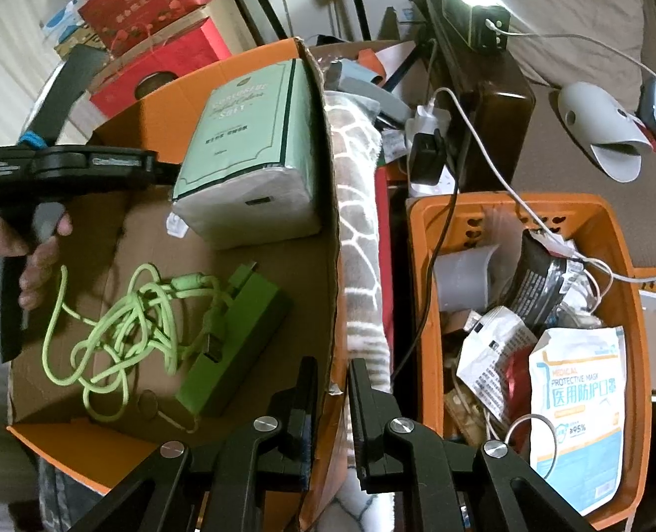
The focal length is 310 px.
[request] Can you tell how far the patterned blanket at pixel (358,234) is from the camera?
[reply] ~21.1 cm
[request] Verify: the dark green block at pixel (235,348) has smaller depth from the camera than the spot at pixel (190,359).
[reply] yes
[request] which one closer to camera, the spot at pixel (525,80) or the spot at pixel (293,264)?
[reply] the spot at pixel (293,264)
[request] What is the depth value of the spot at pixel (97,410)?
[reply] ~19.6 cm
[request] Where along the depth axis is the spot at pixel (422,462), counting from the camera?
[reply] ~6.0 cm
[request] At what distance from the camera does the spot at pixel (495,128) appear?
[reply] ~30.7 cm
